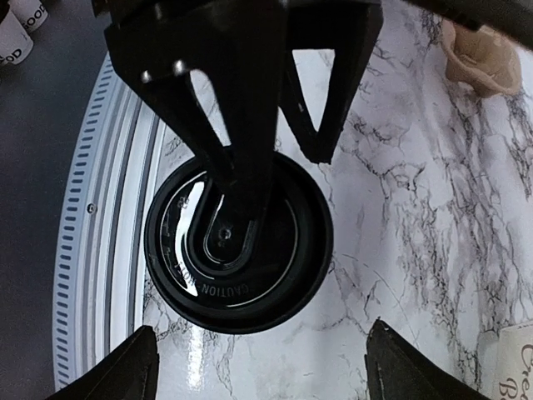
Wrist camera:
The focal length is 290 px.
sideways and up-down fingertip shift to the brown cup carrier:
Right by 268mm, up by 129mm.
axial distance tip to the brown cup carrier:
226mm.
